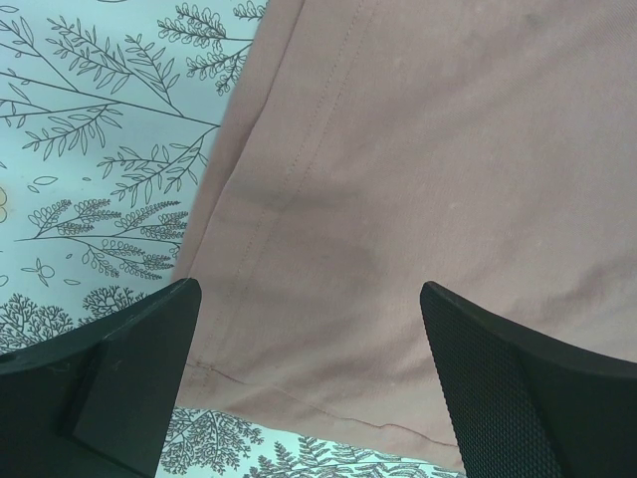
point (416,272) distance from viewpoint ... 18.4cm
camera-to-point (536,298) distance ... 19.4cm
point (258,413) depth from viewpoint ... 19.6cm
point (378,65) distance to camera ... 15.7cm
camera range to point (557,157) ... 17.6cm
